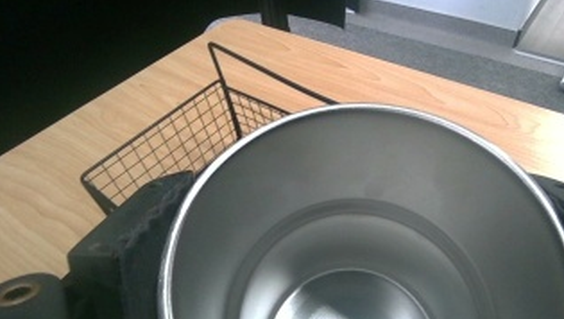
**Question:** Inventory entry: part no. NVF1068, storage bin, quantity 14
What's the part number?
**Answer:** The part number is NVF1068.

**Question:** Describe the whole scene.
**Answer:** A shiny metal container with an open top fills much of the foreground, with dark parts at its sides. Behind it, a black wire-mesh basket sits on a light wood-grain table. Grey flooring is visible beyond the table.

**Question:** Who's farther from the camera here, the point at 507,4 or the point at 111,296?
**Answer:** The point at 507,4 is further.

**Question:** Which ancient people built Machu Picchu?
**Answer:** The Inca

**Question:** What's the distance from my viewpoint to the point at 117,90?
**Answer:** Approximately 0.531 meters.

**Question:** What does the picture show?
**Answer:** It shows an open metal container close to the camera, with a black wire basket behind it on a wooden-looking table.

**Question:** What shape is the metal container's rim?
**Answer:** The rim is round.

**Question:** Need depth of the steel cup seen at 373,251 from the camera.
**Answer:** Roughly 0.100 meters.

